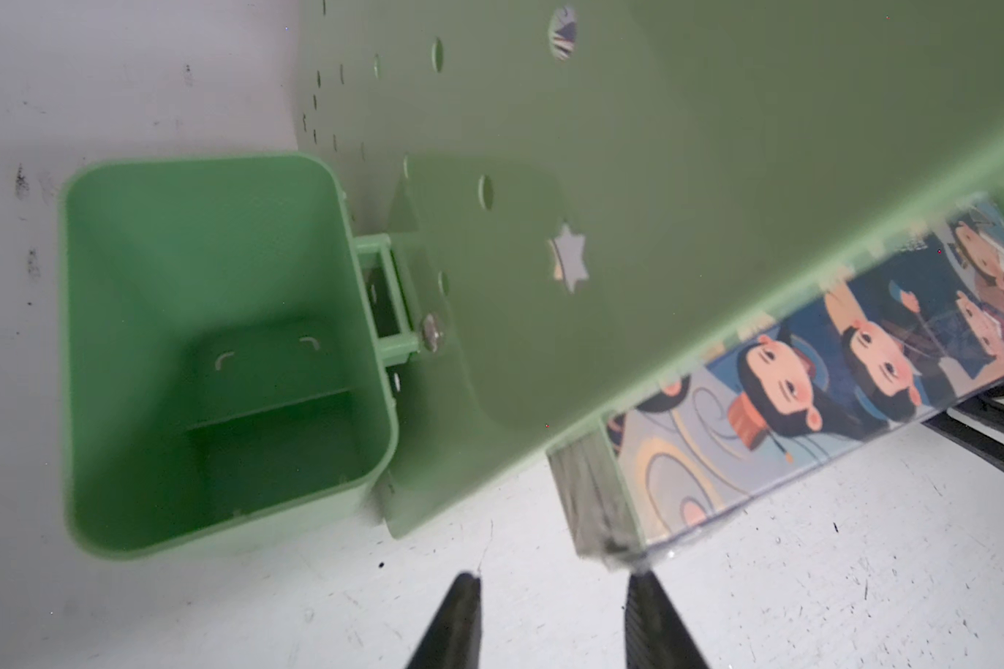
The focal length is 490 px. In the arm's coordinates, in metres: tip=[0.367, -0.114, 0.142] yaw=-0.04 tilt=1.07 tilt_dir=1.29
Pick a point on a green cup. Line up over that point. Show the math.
Green cup: pixel (210, 344)
Where the gripper would land: (415, 618)
Gap right in the picture: about -0.097 m
Gap up in the picture: about 0.087 m
Picture right, in the arm's axes = (cos(yaw), sin(yaw)) = (cos(-0.04), sin(-0.04)) = (0.999, -0.040)
Picture up, in the arm's axes = (-sin(yaw), cos(yaw)) = (0.040, 0.999)
Move = gap right * picture right + gap up * picture up = -0.097 * (0.999, -0.040) + 0.087 * (0.040, 0.999) = (-0.093, 0.091) m
Goal = tip + move = (0.367, -0.114) + (-0.093, 0.091) = (0.274, -0.023) m
Distance to move = sqrt((-0.093)^2 + 0.091^2) = 0.130 m
Lined up already (within 0.02 m)? 0.130 >= 0.02, so no
